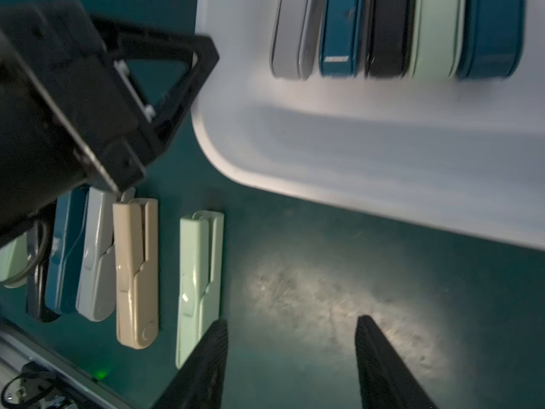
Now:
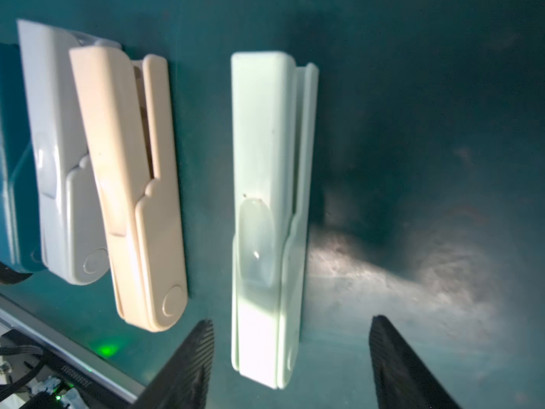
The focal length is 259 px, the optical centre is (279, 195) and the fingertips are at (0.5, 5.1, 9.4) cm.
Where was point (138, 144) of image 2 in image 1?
[139, 243]
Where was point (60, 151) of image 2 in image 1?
[98, 246]
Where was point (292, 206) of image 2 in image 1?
[208, 279]
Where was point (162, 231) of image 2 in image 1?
[147, 290]
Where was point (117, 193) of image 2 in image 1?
[126, 269]
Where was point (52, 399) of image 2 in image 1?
out of view
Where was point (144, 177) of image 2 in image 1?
[140, 260]
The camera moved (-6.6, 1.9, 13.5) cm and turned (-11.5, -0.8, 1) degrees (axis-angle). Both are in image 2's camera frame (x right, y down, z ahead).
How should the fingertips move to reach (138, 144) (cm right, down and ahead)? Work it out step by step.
In image 1: (139, 243)
Lens distortion: small, but non-square pixels can throw off triangulation
Depth by eye ≈ 12.2 cm
Right of the camera ≈ -6.6 cm
Down from the camera ≈ -2.2 cm
From the fingertips = (right, down, depth) − fingertips = (-6.6, -2.2, 12.2) − (0.5, 5.1, 9.4) = (-7.1, -7.3, 2.8) cm
Between the fingers? no
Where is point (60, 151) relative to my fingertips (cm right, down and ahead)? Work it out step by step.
In image 1: (98, 246)
Lens distortion: small
Corrected for the turn = (98, 246) rotated by (11.5, 0.8, -1) degrees = (107, 196)
Disparity in x = 107 − 60 = 47 px
Pixels from centre = 107 − 279 = -172 px
Depth = (focal length × move right − pixels from centre × move ahead) / disparity = (259 × (-6.6) − (-172) × 13.5) / 47 = (-1709.4 − (-2322)) / 47 = 612.6 / 47 = 13.0 cm
Right of the camera ≈ -11.0 cm
Down from the camera ≈ -2.0 cm
From the fingertips = (right, down, depth) − fingertips = (-11.0, -2.0, 13.0) − (0.5, 5.1, 9.4) = (-11.5, -7.1, 3.6) cm
Between the fingers? no
